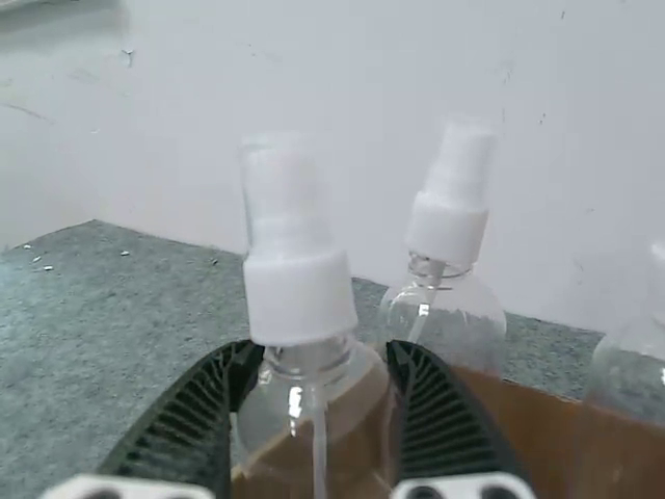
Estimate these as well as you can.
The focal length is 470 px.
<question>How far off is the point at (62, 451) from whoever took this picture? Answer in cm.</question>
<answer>Roughly 23 centimetres</answer>
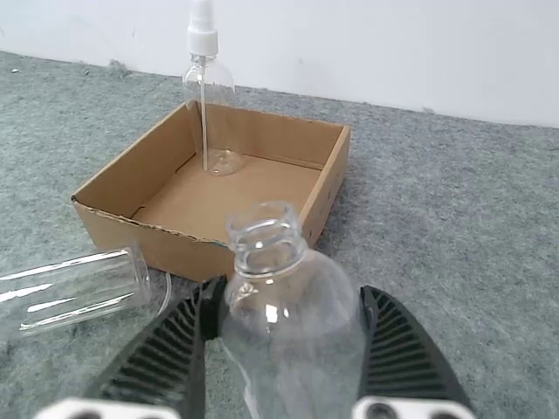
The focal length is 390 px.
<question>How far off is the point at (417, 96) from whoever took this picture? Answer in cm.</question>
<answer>Roughly 45 centimetres</answer>
